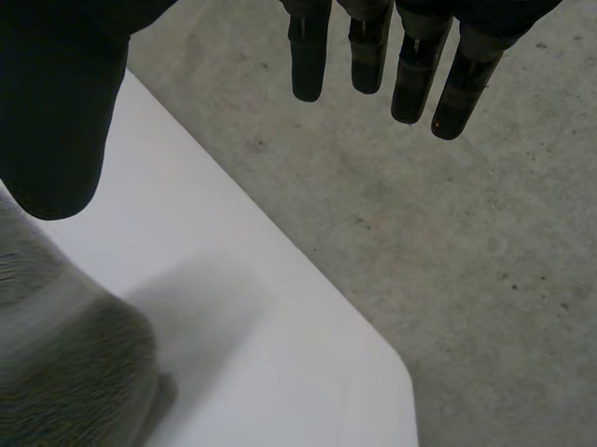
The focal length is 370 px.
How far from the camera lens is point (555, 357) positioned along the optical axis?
56.3 centimetres

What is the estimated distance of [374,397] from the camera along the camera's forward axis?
452mm

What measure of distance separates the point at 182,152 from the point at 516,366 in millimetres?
620

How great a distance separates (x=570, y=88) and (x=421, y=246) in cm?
28.9

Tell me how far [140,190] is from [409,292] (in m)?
0.430

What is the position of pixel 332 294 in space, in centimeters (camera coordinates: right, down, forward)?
(6.0, 12.0, 59.2)

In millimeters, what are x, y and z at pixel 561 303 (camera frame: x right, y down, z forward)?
(397, 124, 543)

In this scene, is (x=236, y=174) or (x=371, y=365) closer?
(x=371, y=365)

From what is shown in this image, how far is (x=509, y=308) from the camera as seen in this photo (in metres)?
0.563

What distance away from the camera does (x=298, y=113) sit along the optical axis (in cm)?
57.4

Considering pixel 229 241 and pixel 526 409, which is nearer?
pixel 229 241

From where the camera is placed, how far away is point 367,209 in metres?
0.581

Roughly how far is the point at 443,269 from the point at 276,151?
324 mm

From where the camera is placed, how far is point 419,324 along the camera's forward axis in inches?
23.70

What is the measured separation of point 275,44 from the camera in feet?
1.835

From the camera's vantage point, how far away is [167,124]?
58.0 cm

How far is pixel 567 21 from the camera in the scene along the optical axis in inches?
18.46

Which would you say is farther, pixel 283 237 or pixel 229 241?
pixel 283 237

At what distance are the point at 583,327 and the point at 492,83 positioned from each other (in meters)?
0.386

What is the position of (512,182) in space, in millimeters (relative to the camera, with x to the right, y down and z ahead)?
(312, -55, 524)

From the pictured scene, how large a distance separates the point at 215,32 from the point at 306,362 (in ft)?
1.659
